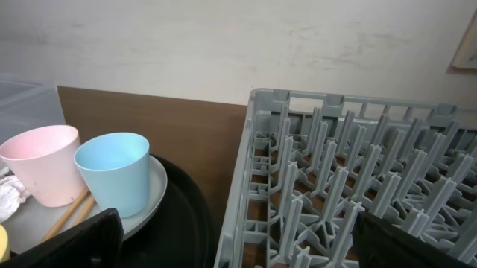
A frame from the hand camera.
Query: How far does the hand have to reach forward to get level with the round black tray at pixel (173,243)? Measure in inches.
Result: 5 inches
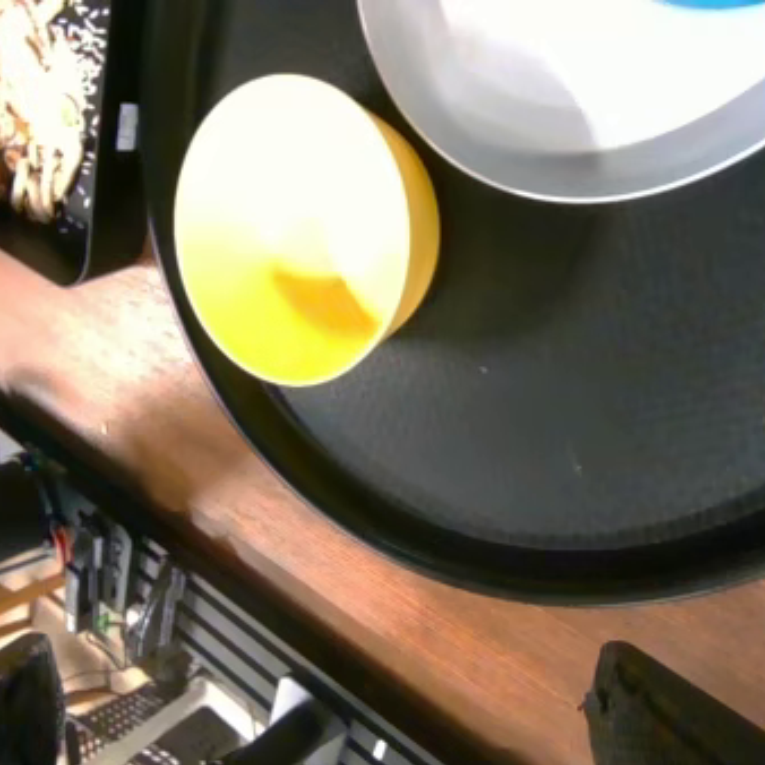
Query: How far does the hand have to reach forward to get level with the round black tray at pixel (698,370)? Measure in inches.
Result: 6 inches
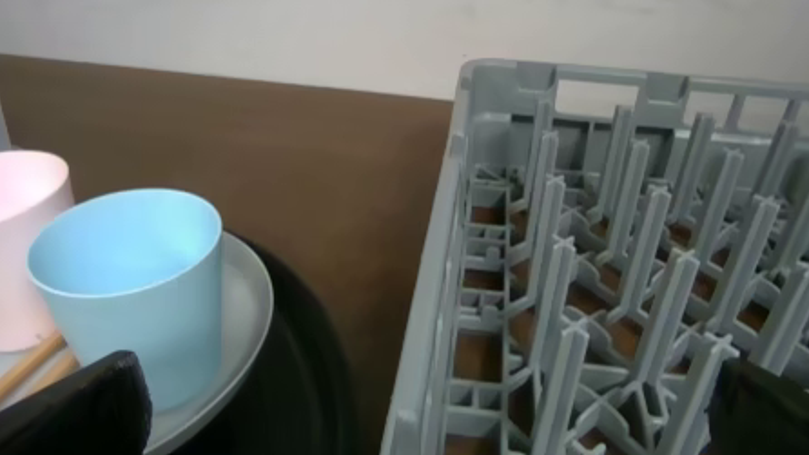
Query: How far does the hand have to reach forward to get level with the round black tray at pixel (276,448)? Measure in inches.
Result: 5 inches
